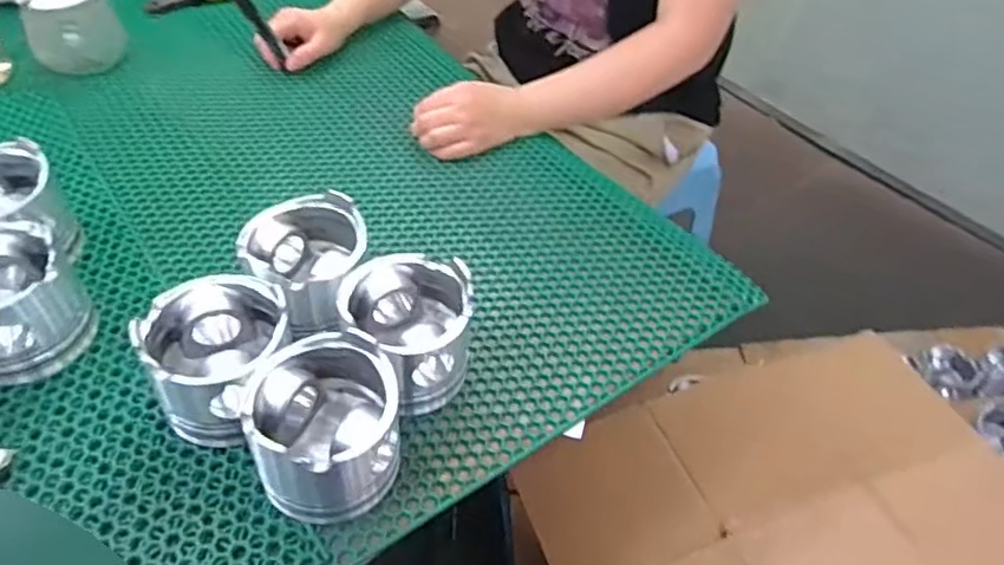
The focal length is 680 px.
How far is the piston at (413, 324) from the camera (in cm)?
50.4
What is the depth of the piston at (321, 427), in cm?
44.3
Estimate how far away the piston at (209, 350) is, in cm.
47.0
